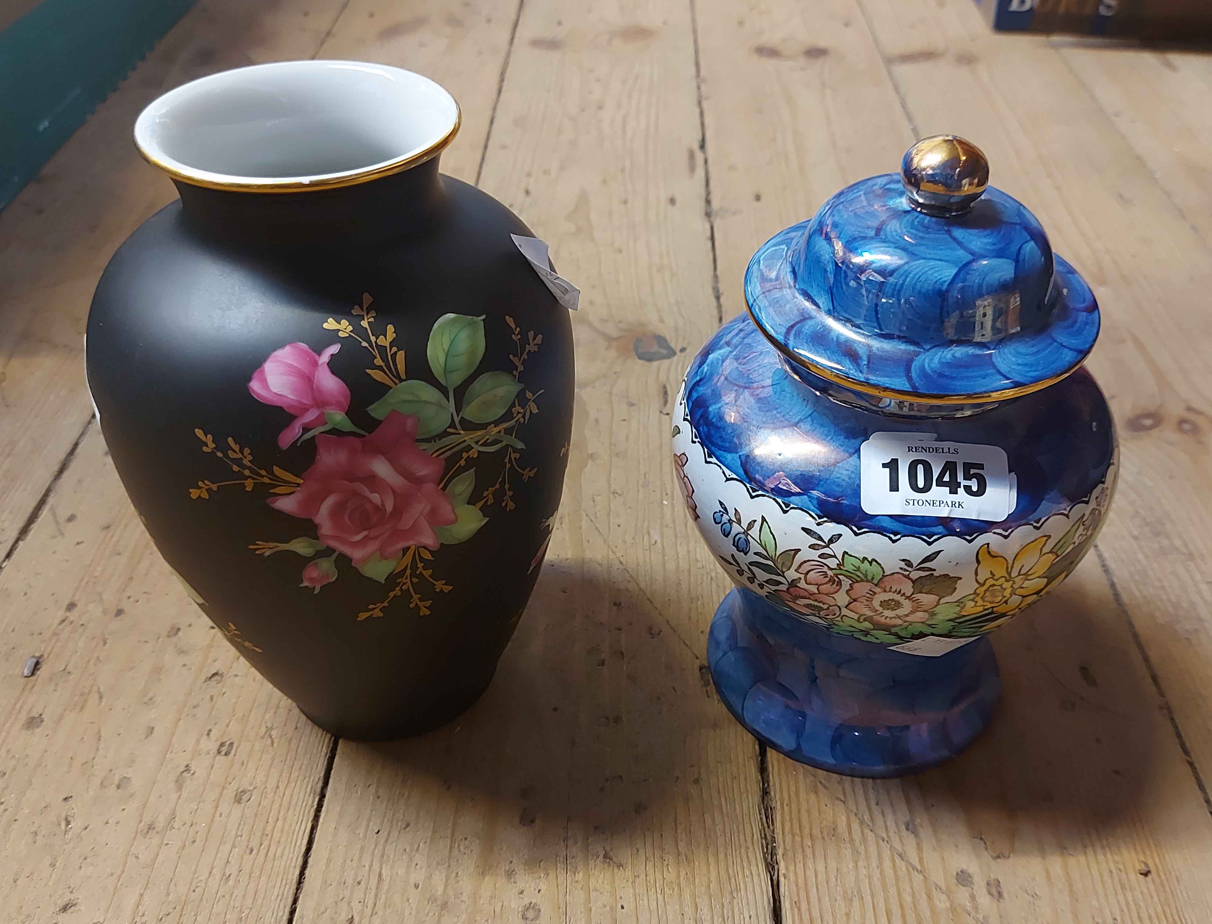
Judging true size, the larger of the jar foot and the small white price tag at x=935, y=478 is the jar foot.
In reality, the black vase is 14.6 cm wide.
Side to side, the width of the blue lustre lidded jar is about 13.7 cm.
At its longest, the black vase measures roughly 20.8 cm.
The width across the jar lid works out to 10.6 cm.
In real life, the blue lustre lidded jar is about 20.2 cm long.
